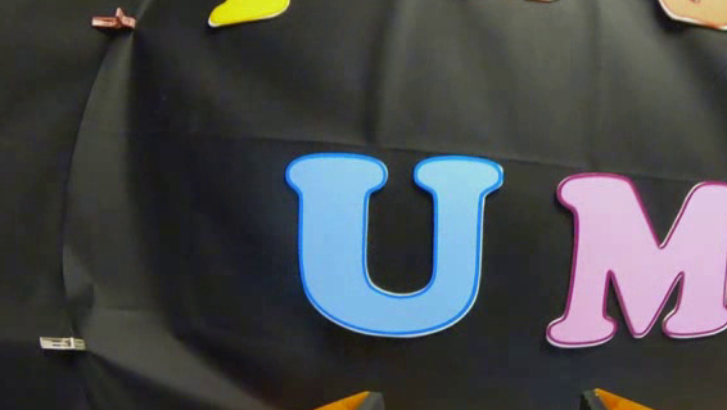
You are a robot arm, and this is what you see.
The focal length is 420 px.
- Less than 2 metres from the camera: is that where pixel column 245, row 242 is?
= Yes.
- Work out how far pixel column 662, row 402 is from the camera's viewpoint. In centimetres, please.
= 51.9
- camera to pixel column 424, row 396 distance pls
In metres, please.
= 0.638
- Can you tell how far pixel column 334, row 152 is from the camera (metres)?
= 0.643
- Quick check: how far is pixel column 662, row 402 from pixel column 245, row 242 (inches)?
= 32.3
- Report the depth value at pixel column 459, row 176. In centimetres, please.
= 59.2
